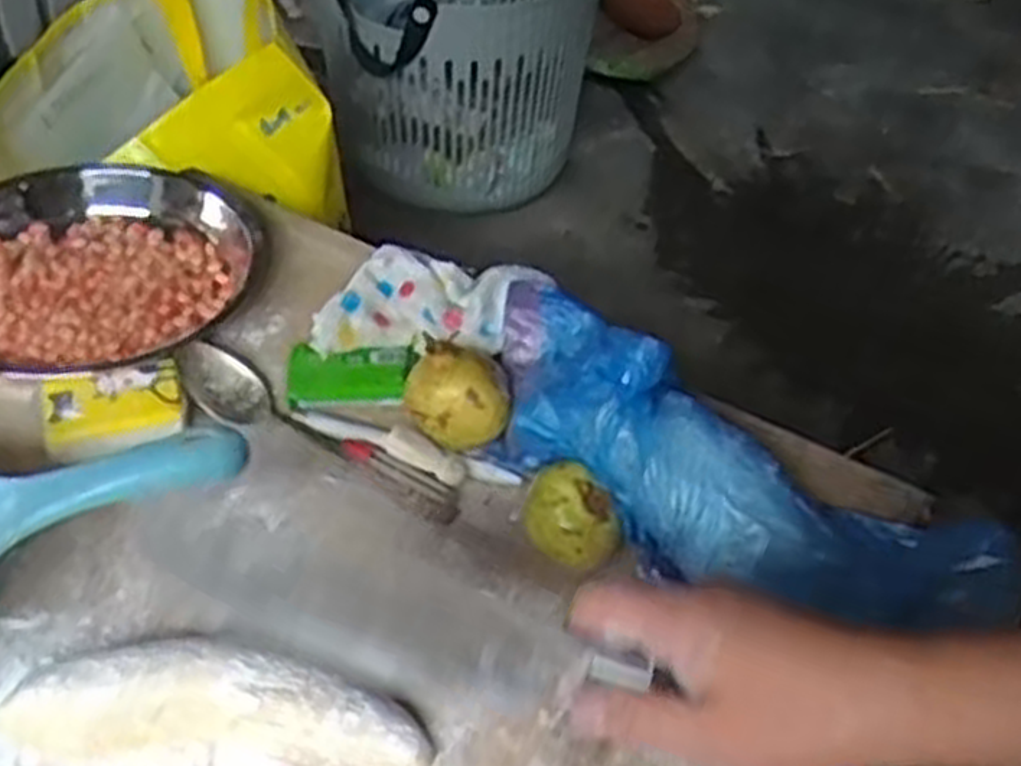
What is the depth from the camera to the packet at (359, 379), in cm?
70.1
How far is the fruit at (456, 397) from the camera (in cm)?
66.4
